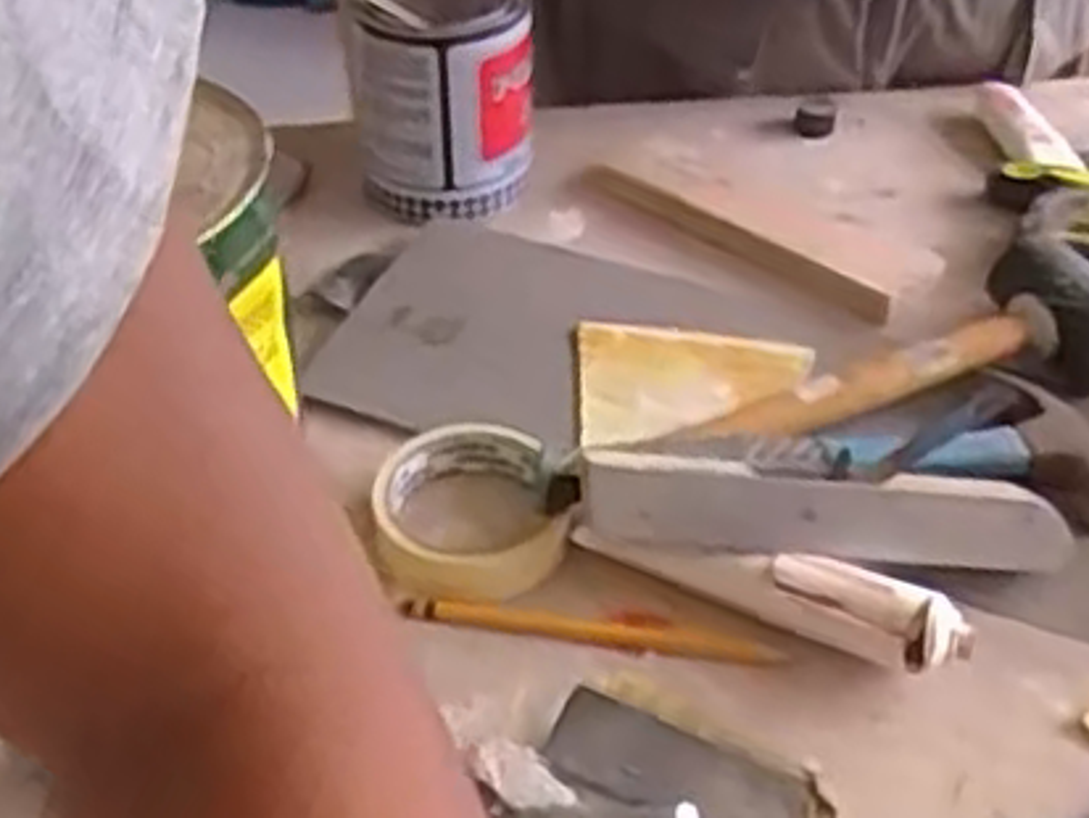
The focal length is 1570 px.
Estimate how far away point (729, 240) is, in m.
0.894
